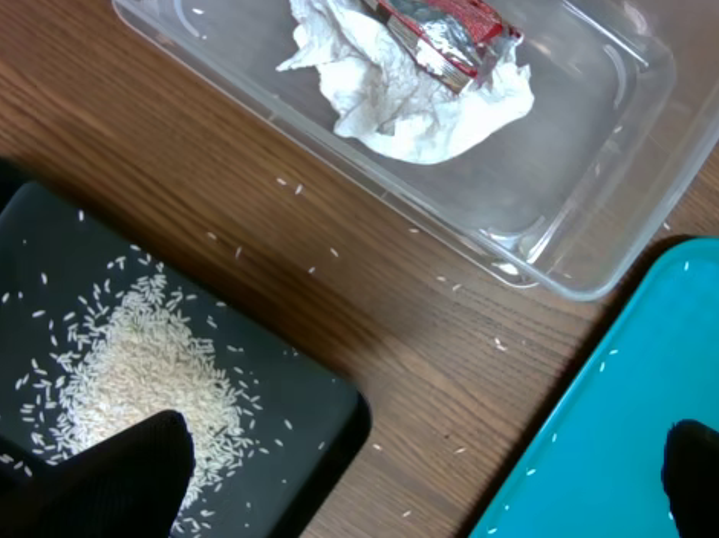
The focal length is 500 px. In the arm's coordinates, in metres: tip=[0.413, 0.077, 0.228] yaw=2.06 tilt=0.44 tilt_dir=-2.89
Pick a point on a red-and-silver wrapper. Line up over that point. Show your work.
Red-and-silver wrapper: pixel (456, 35)
Where the gripper would land: (388, 306)
Offset right in the image ≈ 0.033 m
Offset up in the image ≈ 0.152 m
Image right, in the arm's axes = (cos(yaw), sin(yaw)) = (cos(2.06), sin(2.06)) = (-0.470, 0.883)
Image up, in the arm's axes = (-sin(yaw), cos(yaw)) = (-0.883, -0.470)
Move = offset right × image right + offset up × image up = 0.033 × (-0.470, 0.883) + 0.152 × (-0.883, -0.470) = (-0.150, -0.042) m
Goal = tip + move = (0.413, 0.077) + (-0.150, -0.042) = (0.263, 0.035) m
Distance to move = √((-0.150)² + (-0.042)²) = 0.156 m
Lined up already (within 0.02 m)? 0.156 ≥ 0.02, so no
